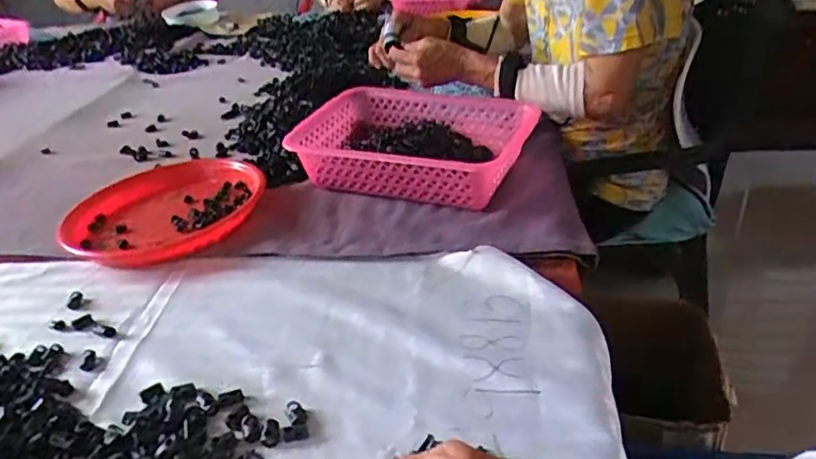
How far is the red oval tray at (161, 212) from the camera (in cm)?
75.1
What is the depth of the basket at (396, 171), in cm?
73.9
